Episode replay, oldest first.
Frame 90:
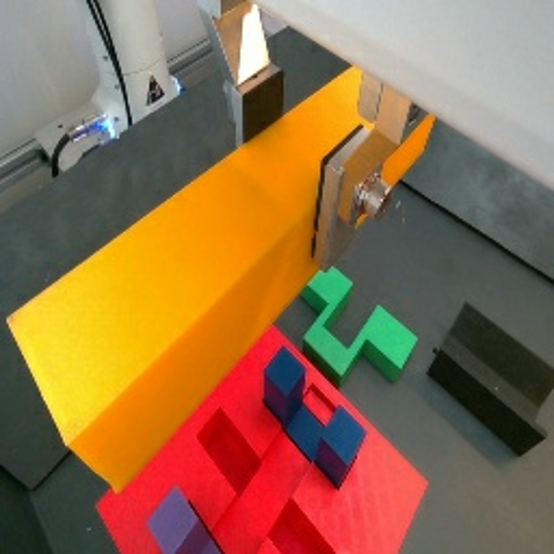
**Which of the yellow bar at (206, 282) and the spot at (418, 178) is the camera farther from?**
the spot at (418, 178)

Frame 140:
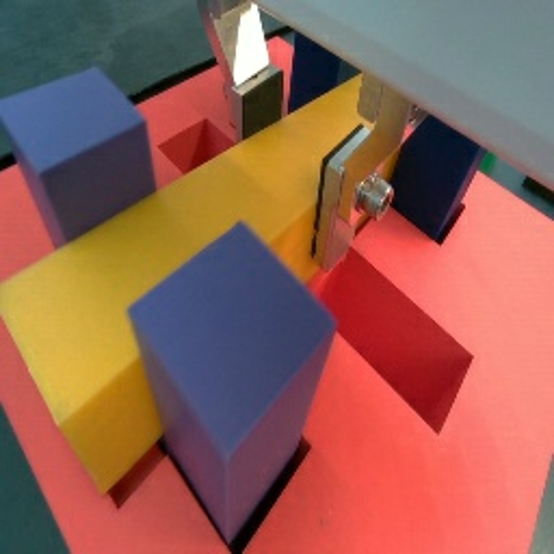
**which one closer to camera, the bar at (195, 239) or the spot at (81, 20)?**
the bar at (195, 239)

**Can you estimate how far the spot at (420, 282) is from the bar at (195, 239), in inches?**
4.0 inches

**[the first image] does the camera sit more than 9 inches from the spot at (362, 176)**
no

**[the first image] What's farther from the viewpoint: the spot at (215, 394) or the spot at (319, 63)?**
the spot at (319, 63)

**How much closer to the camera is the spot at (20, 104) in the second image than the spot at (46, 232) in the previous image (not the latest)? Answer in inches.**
11.1 inches

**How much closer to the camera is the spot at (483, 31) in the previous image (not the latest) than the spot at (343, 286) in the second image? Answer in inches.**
4.7 inches

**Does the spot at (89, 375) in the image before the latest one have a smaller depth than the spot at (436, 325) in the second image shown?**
yes

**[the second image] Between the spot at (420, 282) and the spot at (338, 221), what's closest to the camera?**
the spot at (338, 221)

